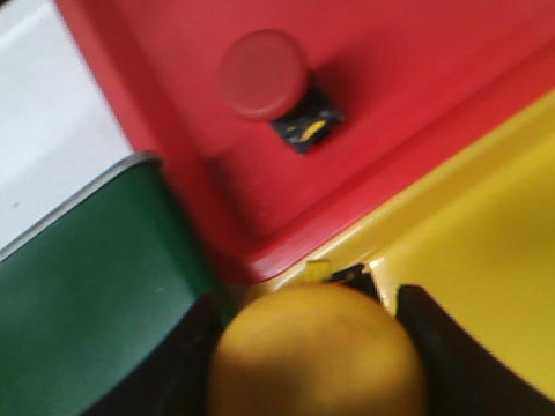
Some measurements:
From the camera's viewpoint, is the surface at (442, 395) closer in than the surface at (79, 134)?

yes

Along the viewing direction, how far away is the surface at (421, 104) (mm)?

283 millimeters

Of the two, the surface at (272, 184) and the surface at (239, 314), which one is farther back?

the surface at (272, 184)

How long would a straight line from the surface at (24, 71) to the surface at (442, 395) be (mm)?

342 millimeters

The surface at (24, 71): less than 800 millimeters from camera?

yes

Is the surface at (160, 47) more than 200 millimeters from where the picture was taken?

yes

